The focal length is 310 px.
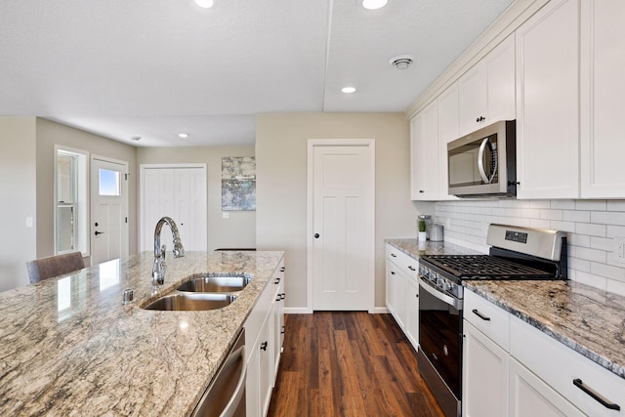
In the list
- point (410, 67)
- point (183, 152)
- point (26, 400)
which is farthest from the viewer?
point (183, 152)

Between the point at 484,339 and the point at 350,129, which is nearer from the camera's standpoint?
the point at 484,339

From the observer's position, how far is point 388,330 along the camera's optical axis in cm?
314

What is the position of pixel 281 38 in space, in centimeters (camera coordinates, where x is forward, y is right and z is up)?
(205, -21, 114)

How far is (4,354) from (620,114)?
217 cm

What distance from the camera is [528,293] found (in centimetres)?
141

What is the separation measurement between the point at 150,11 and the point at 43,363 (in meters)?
1.82

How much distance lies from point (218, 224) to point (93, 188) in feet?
6.75

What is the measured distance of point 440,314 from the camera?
192cm

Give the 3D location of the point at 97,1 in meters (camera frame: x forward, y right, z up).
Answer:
(1.68, -1.18, 1.13)

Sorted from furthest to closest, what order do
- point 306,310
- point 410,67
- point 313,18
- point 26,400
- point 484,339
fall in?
point 306,310, point 410,67, point 313,18, point 484,339, point 26,400

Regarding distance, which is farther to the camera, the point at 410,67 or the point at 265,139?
the point at 265,139

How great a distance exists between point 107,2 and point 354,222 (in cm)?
287

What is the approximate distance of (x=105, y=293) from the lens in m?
1.46

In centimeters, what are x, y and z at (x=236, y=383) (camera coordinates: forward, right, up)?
(91, -22, -52)

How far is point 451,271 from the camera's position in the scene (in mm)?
1789

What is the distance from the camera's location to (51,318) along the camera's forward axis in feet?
3.76

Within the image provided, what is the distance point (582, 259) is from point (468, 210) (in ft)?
4.14

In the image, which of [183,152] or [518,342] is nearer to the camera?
[518,342]

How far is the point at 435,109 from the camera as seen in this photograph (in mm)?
2832

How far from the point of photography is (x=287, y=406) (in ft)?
6.55

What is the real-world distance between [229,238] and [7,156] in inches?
130

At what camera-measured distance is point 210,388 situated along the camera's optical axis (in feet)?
2.61
